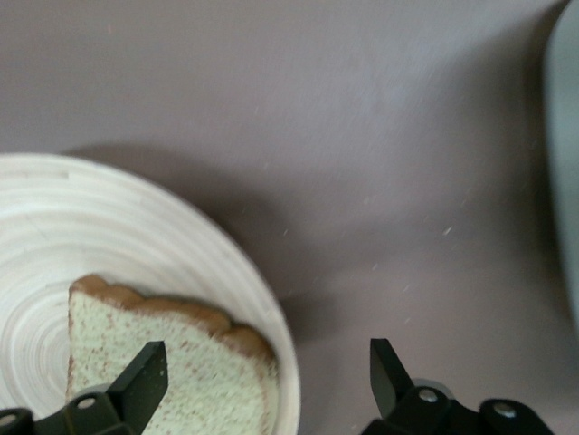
1. Straight-line distance, gripper fingertips to the bread at (223, 390)?
6.9 centimetres
2. What's the distance to the plate at (77, 217) from the camera position?
21.0 centimetres
3. Camera-to-brown crust at (242, 339) range?
20.5 centimetres
4. Which way must you shift to be aligned with the brown crust at (242, 339): left or right?
left
